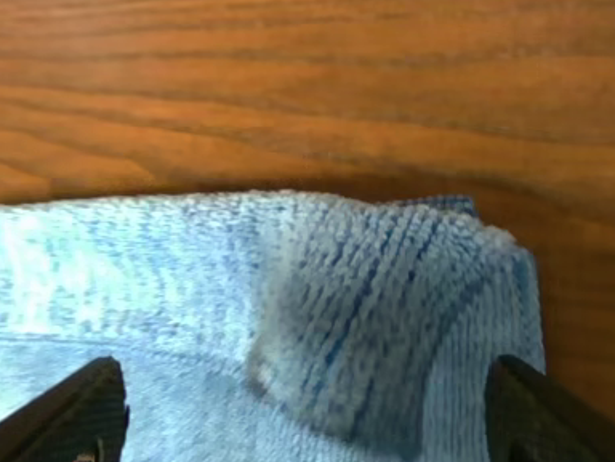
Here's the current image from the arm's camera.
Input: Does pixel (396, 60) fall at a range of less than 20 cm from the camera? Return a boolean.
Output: true
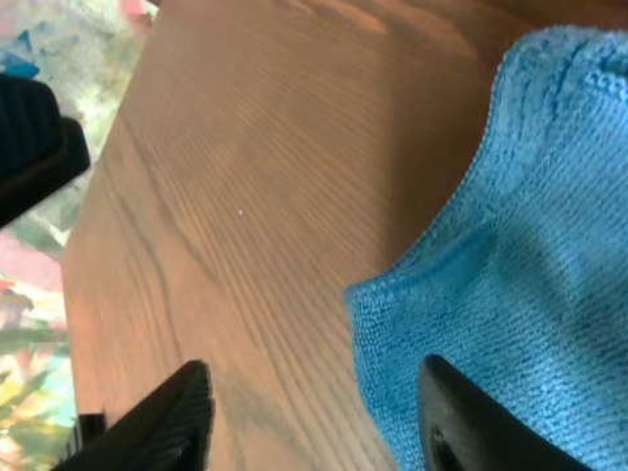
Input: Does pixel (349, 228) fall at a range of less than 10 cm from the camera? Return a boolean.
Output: false
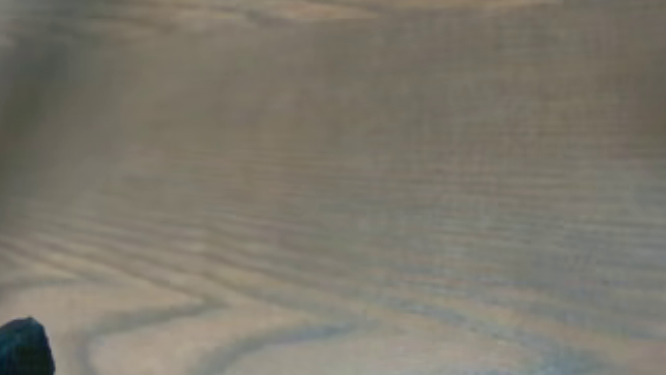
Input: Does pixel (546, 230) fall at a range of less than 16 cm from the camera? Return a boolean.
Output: false
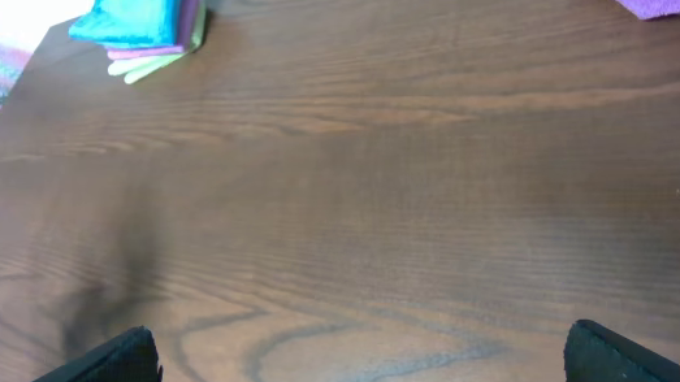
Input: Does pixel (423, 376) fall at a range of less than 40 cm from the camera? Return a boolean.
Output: true
